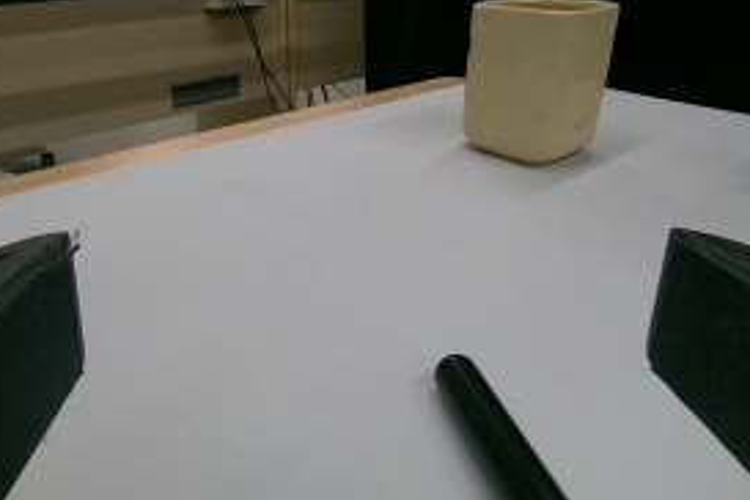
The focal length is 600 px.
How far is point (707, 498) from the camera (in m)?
0.183
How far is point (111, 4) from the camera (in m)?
1.416
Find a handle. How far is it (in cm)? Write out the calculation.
Pixel: (506, 451)
Opposite edges: (493, 469), (530, 445)
Size in pixels = sqrt((530 - 493)^2 + (469 - 445)^2) = 44 px
Physical size ≈ 1.4 cm
Depth = focal length * physical size / size in pixels = 600 * 1.4 / 44 = 19.1 cm
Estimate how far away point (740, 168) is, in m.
0.427
